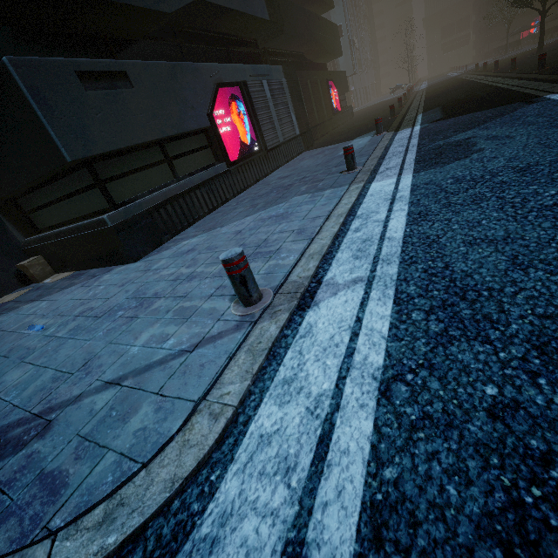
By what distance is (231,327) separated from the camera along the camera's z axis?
2.53 m

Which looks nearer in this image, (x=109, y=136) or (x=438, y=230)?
(x=438, y=230)

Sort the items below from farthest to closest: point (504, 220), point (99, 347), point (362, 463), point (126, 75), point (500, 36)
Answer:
point (500, 36), point (126, 75), point (99, 347), point (504, 220), point (362, 463)

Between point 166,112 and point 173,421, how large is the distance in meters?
7.01

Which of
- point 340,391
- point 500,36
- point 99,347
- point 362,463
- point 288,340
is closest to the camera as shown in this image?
point 362,463

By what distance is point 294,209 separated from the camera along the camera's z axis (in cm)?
522

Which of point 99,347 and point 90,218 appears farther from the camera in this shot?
point 90,218

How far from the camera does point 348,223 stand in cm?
398

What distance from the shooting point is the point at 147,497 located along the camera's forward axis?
1.47m

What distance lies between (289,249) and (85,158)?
14.0 feet

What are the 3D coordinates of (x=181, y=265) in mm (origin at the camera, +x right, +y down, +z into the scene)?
(-1576, -219, 4523)

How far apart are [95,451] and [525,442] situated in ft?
7.74

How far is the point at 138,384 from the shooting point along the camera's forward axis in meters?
2.27

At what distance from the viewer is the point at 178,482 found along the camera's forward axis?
4.86 ft

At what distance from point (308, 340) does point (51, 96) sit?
19.0ft

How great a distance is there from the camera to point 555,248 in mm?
2133

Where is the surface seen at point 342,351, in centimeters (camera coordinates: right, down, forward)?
(44, 50, 193)

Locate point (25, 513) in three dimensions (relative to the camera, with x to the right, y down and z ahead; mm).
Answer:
(-1443, 1334, 1590)

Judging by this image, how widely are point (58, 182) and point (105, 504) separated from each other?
22.3 ft

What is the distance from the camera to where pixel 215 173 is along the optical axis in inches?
311

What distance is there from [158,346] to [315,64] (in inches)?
970

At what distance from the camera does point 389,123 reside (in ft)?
39.9

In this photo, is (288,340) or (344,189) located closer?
(288,340)
